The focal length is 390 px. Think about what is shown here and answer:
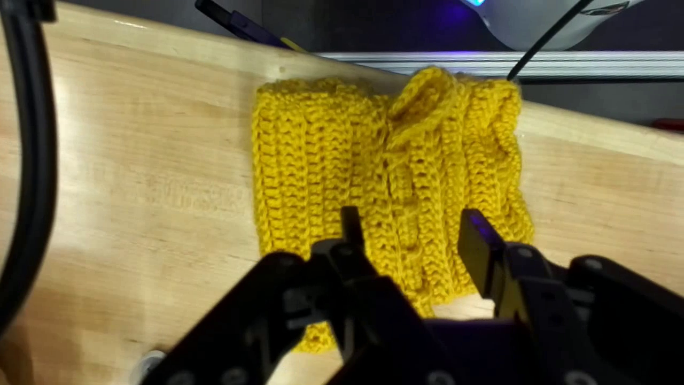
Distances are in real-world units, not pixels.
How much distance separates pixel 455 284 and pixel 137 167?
0.760 ft

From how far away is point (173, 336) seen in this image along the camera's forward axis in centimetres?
29.8

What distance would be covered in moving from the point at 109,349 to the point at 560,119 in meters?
0.372

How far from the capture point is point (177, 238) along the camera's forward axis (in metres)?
0.287

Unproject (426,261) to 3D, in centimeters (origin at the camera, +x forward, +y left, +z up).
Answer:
(23.5, -5.0, -4.1)

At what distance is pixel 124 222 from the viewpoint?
0.938 feet

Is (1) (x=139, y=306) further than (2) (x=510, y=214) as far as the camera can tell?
Yes

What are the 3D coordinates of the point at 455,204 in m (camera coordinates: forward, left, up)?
(0.245, -0.071, -0.007)

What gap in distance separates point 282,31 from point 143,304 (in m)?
0.315

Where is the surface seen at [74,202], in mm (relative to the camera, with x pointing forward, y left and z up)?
(284, 194, -7)

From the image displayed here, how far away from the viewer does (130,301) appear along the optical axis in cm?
29.5

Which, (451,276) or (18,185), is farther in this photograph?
(18,185)

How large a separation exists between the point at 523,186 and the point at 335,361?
0.621 ft

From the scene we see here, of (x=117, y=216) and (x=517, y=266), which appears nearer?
(x=517, y=266)

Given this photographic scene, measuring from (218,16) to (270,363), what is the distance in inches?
18.00

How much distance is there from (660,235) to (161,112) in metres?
0.365

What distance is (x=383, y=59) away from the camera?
1.337 feet

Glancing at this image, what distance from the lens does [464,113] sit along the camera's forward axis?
24.1cm

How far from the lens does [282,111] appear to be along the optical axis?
0.228 m

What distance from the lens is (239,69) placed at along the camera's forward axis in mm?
268

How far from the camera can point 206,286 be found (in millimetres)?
292

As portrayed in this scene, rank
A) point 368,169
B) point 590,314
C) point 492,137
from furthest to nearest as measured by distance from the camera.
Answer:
point 492,137
point 368,169
point 590,314

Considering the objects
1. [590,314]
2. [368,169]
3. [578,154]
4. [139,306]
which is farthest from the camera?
[139,306]
